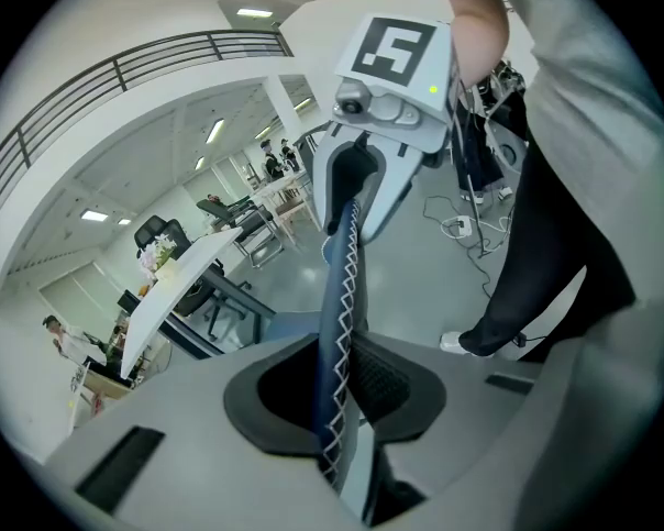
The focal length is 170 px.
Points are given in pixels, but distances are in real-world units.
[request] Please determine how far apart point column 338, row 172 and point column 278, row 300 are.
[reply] around 1352 mm
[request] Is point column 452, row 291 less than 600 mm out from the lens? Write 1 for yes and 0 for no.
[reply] 0
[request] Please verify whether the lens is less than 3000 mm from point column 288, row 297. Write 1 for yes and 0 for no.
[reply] 1
